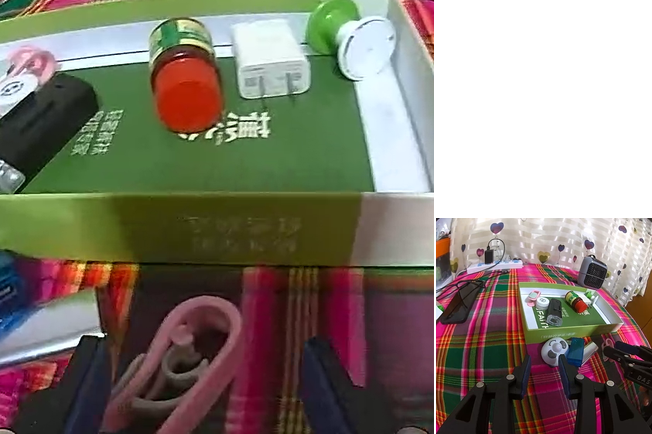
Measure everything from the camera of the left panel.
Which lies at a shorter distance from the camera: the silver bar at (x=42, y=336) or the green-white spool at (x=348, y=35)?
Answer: The silver bar.
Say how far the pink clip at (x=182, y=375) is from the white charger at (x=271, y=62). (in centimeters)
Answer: 13.9 cm.
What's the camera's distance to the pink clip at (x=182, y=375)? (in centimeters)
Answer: 12.5 cm.
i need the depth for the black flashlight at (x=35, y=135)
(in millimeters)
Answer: 193 mm.
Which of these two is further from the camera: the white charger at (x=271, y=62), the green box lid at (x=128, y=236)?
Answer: The white charger.
